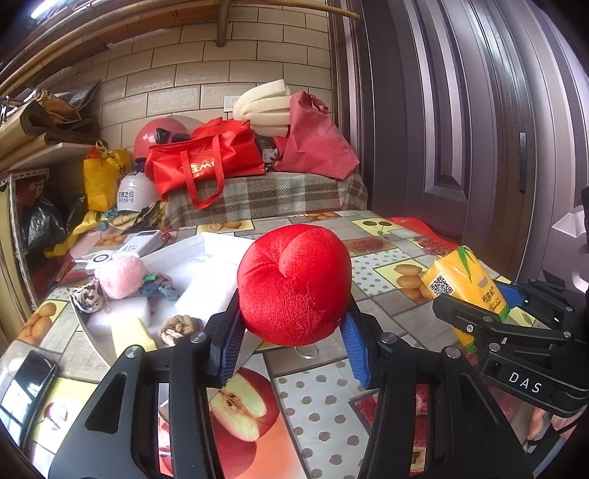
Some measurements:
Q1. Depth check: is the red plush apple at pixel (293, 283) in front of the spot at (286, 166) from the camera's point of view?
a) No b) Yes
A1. b)

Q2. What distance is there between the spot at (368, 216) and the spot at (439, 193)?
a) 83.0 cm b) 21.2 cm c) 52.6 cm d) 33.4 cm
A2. d)

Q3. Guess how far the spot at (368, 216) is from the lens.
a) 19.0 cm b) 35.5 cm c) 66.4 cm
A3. c)

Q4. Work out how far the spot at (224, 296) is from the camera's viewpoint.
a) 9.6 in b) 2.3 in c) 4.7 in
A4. a)

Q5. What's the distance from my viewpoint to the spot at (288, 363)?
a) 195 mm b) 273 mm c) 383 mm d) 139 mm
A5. a)

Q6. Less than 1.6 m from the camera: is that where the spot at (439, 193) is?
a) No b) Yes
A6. b)

